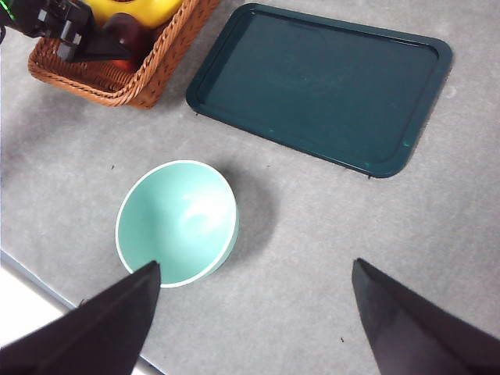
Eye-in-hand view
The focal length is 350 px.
Question: Okay so which is closer to the fingers, the dark green tray at (x=320, y=87) or the plum at (x=129, y=32)?
Answer: The dark green tray

Question: In image terms, is the basket at (x=149, y=74) left of the end effector?
Answer: Yes

Question: What forward distance along the gripper's axis separates the fingertips from the basket at (x=149, y=74)? Roughly is fine. Spell it out.
Answer: Thirty centimetres

